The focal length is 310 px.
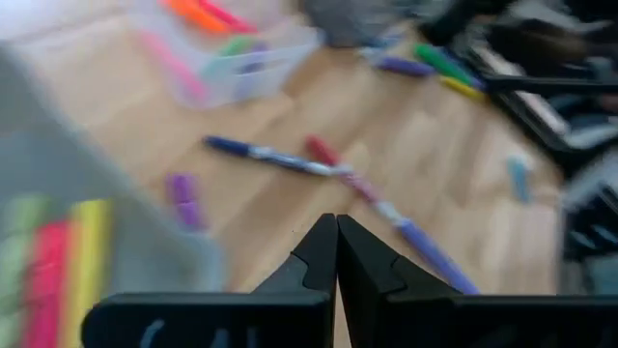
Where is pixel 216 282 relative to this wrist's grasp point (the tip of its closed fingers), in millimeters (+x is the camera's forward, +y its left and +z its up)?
(138, 85, -65)

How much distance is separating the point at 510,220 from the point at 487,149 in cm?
12.5

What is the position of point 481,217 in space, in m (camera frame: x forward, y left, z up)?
(0.439, -0.240, -0.058)

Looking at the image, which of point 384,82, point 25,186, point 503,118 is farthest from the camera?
point 503,118

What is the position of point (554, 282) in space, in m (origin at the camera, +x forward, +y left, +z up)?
(0.455, -0.358, -0.155)

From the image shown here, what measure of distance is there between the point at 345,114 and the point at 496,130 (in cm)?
34.2

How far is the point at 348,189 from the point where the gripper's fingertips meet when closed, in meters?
0.24

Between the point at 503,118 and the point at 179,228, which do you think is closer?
the point at 179,228

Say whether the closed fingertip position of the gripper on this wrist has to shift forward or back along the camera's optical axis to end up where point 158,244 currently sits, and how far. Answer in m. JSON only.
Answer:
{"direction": "forward", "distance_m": 0.130}

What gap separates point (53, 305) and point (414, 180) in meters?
0.37

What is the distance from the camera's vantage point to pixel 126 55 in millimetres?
293

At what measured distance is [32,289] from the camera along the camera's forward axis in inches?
7.23

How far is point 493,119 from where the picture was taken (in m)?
0.58

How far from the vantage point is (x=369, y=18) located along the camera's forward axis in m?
0.48

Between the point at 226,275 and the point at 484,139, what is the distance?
0.48 m

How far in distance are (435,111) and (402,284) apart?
0.49m

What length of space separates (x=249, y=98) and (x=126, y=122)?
12.3cm

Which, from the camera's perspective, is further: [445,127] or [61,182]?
[445,127]

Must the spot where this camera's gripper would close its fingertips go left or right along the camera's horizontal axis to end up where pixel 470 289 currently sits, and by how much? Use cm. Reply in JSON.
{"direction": "right", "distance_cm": 17.2}

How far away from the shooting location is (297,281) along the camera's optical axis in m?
0.06

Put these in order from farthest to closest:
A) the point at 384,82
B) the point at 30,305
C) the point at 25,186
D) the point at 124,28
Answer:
the point at 384,82 > the point at 124,28 > the point at 25,186 > the point at 30,305

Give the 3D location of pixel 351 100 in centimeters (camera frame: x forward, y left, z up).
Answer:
(41.4, -5.3, 10.2)

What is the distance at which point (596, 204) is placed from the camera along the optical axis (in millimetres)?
631

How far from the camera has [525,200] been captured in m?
0.51

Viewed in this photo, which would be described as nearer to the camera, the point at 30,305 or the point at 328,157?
the point at 30,305

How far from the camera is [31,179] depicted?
217 mm

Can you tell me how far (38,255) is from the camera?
192 millimetres
